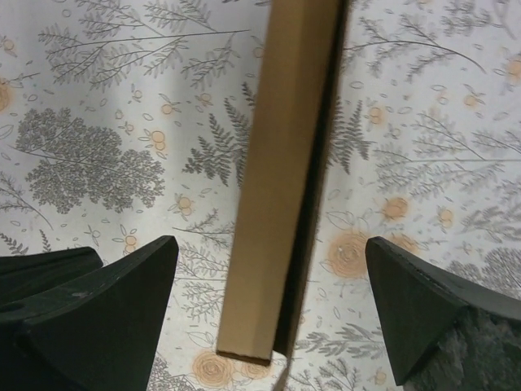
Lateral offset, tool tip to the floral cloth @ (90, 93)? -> Left 0.150 metres.
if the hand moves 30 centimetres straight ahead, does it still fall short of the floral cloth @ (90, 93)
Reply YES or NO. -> NO.
